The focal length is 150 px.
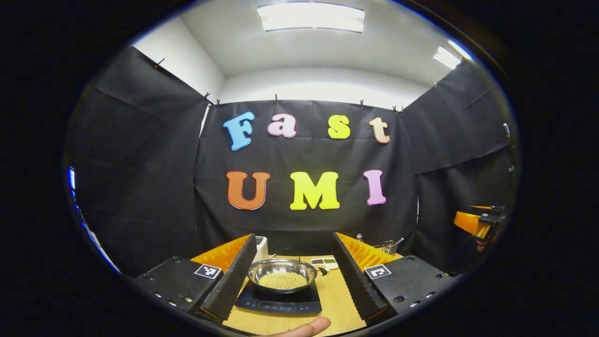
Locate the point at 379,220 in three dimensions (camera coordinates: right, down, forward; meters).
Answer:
(0.583, 0.401, 0.905)

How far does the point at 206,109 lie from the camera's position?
1.063 m

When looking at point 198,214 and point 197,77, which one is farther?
point 197,77

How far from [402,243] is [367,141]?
96.2 cm

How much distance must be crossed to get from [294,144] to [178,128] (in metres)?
0.907

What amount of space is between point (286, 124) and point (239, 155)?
0.454 metres

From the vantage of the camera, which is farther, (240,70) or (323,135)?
(240,70)

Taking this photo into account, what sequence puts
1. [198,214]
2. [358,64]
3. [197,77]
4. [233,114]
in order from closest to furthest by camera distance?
[198,214] → [233,114] → [197,77] → [358,64]

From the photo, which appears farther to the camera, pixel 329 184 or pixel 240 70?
pixel 240 70

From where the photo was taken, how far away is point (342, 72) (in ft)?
6.304

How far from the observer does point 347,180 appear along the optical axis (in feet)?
3.401

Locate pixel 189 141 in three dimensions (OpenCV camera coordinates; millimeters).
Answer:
(-816, -251, 887)

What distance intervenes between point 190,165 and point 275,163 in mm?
643

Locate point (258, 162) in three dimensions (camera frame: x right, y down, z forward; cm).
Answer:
(-28.6, -6.8, 104.4)

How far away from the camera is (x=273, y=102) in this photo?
3.896 feet

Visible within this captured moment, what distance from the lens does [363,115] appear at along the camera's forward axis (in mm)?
1189

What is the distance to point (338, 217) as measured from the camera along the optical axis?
957mm

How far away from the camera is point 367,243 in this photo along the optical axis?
85.5cm

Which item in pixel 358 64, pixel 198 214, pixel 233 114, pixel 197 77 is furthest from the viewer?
pixel 358 64

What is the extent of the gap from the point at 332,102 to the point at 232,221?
1.377m

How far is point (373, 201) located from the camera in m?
0.963

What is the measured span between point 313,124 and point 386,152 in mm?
656

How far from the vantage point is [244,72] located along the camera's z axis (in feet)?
6.709
